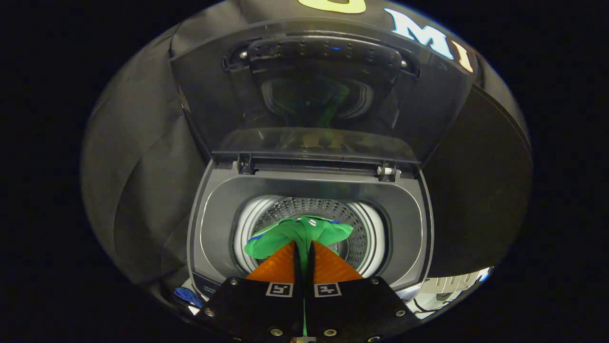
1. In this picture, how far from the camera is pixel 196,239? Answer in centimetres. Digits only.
16.9
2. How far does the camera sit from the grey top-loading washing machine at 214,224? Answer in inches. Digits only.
8.0
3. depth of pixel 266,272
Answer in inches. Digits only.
3.3
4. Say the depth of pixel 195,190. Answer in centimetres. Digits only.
54.7
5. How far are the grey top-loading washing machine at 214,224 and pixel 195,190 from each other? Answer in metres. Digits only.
0.487
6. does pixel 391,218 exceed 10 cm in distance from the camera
Yes
